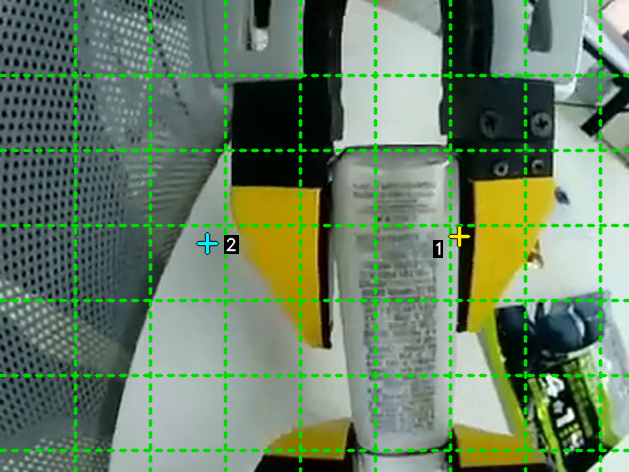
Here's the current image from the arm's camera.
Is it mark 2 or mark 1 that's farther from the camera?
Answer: mark 2
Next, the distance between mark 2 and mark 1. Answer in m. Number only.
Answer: 0.115
